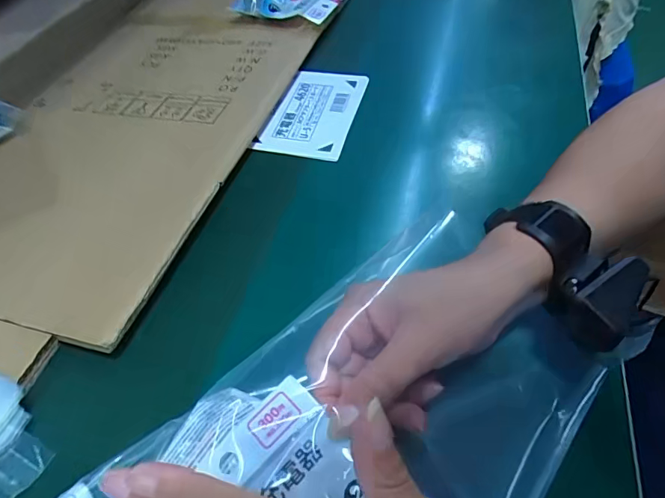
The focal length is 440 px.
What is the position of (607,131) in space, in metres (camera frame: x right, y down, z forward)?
(0.196, -0.084, 0.310)

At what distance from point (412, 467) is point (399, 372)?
0.082m

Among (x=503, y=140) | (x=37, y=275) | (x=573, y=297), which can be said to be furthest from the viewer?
(x=503, y=140)

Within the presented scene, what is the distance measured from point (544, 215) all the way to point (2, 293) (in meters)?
0.468

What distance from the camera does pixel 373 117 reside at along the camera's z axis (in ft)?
3.799

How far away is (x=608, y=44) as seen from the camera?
86.7 cm

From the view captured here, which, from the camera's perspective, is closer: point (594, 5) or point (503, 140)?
point (594, 5)

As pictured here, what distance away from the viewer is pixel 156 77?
1.793 feet

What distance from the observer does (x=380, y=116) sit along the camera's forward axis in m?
1.173

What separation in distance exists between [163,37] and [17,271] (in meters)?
0.362

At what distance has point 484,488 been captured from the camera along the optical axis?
9.52 inches

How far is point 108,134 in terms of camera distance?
1.500ft

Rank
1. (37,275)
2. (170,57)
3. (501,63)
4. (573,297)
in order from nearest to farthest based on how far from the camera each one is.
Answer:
(573,297), (37,275), (170,57), (501,63)

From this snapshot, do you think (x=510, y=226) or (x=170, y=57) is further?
(x=170, y=57)

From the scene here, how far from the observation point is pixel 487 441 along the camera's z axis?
0.858 feet

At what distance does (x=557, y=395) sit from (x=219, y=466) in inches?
7.93

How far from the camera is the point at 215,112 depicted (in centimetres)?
45.9

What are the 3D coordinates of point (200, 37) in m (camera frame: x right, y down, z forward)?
(-0.175, -0.281, 0.577)

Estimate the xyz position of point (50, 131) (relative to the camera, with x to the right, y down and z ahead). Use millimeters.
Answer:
(-303, -127, 468)

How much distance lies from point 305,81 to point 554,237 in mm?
359

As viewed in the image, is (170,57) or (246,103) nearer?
(246,103)

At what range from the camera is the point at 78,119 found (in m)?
0.477

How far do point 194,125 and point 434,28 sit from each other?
689mm
